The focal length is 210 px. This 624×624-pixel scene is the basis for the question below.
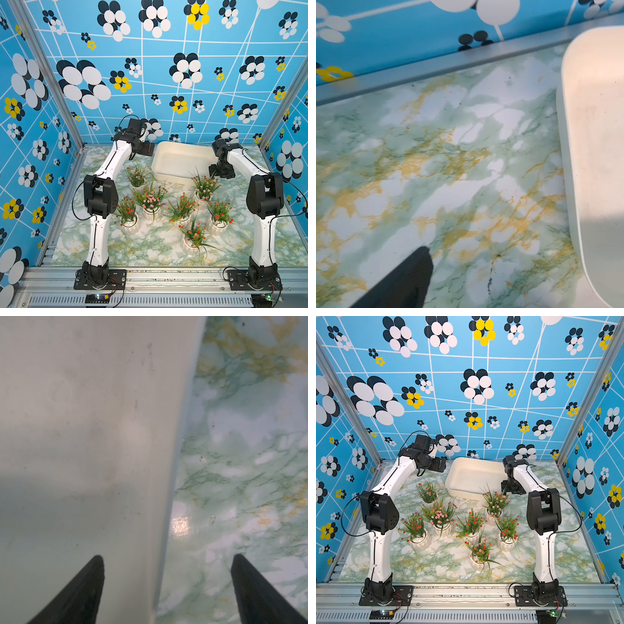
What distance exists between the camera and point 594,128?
236mm

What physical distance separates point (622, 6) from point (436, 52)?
28.3cm

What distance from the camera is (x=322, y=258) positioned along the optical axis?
0.292m

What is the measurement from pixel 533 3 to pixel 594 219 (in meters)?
0.267

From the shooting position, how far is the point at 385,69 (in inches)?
12.77

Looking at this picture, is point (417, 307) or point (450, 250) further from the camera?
point (450, 250)

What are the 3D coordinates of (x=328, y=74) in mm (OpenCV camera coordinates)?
(-177, -100, 325)

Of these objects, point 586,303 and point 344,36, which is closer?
point 586,303

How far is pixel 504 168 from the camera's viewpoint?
257 millimetres

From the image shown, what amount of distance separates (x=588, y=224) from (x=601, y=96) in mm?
157

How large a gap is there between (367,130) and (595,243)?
312mm

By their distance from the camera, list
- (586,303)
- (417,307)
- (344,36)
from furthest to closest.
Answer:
1. (344,36)
2. (586,303)
3. (417,307)

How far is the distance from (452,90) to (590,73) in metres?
0.185

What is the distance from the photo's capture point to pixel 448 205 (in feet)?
0.878

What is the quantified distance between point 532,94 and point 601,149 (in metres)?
0.114

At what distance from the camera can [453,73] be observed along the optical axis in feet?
0.938

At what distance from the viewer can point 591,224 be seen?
0.227m

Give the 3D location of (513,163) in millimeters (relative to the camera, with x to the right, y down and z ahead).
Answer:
(57, 11, 255)

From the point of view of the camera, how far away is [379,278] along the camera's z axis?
276 millimetres

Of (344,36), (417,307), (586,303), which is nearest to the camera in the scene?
(417,307)

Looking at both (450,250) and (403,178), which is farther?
(403,178)

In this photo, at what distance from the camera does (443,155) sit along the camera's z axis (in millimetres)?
276

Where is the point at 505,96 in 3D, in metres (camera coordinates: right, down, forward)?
(0.049, -0.073, 0.266)
